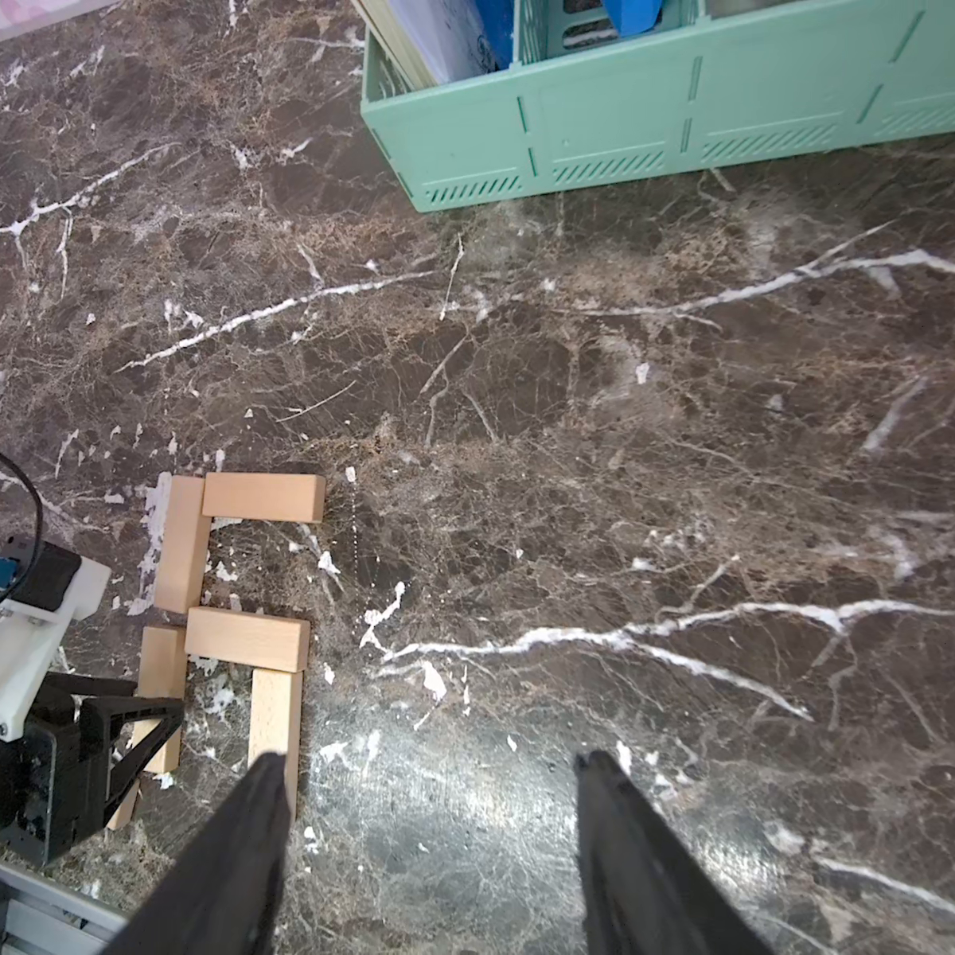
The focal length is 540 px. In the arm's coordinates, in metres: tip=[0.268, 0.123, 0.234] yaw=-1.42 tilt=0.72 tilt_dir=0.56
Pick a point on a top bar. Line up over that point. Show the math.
Top bar: pixel (262, 497)
Where the gripper would land: (562, 650)
Gap right in the image: about -0.197 m
Gap up in the image: about 0.088 m
Image right, in the arm's axes = (cos(yaw), sin(yaw)) = (cos(-1.42), sin(-1.42)) = (0.150, -0.989)
Image up, in the arm's axes = (-sin(yaw), cos(yaw)) = (0.989, 0.150)
Move = gap right * image right + gap up * image up = -0.197 * (0.150, -0.989) + 0.088 * (0.989, 0.150) = (0.057, 0.208) m
New position = tip + move = (0.268, 0.123) + (0.057, 0.208) = (0.325, 0.331) m
Length of the move = sqrt(0.057^2 + 0.208^2) = 0.216 m
Lined up before the move (within 0.02 m)? 0.216 >= 0.02, so no
